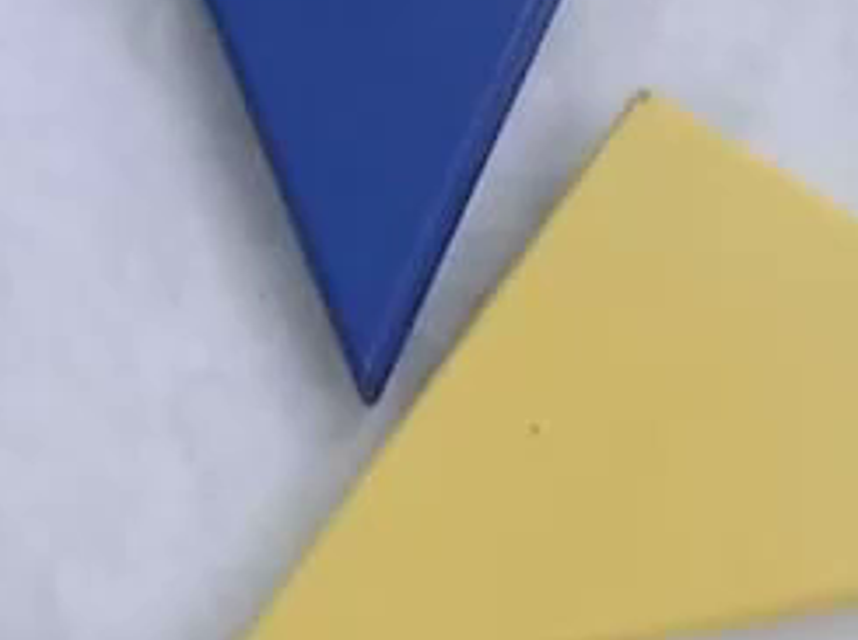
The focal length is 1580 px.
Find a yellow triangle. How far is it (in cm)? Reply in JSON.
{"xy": [740, 428], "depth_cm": 13.3}
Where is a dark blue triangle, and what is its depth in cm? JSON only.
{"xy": [355, 15], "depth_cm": 13.8}
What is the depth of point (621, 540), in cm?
13.3
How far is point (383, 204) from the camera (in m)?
0.135
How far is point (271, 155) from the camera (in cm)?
13.8
